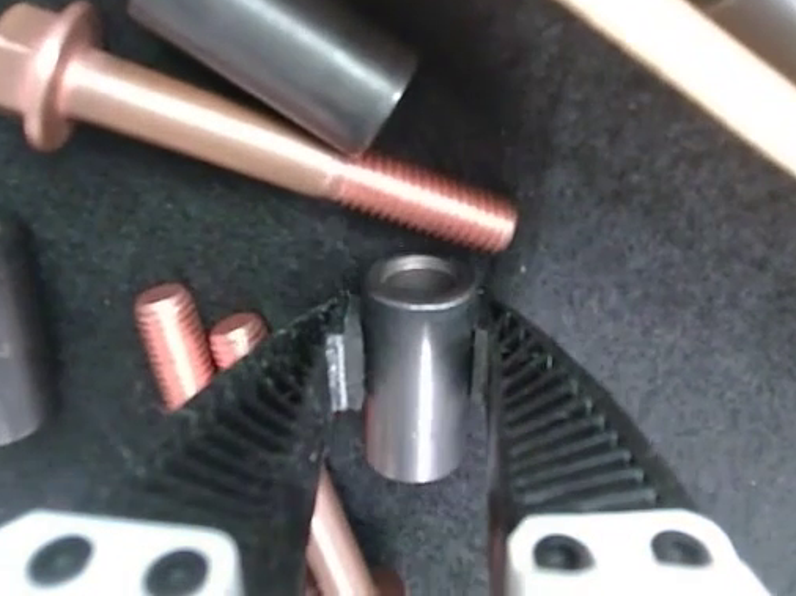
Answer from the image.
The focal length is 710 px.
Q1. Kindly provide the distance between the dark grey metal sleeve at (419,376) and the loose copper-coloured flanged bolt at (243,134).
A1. approx 1.8in

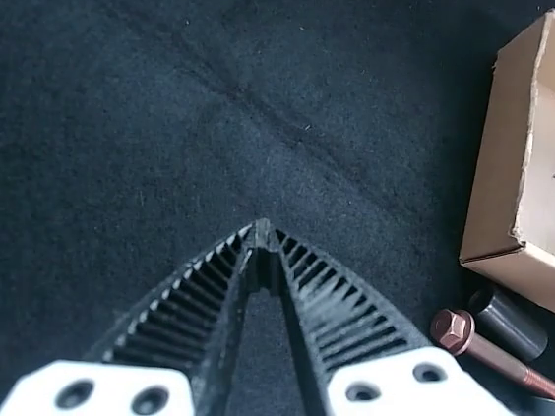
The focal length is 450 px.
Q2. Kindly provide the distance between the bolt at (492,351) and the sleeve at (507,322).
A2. approx 0.6in

